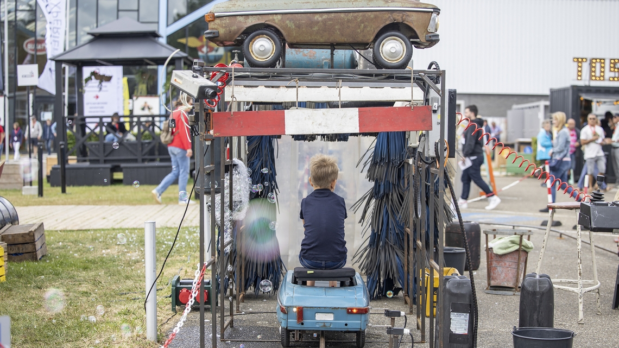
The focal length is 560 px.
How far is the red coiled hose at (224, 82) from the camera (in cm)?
374.8
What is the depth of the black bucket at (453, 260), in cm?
555.9
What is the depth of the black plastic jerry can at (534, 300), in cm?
393.8
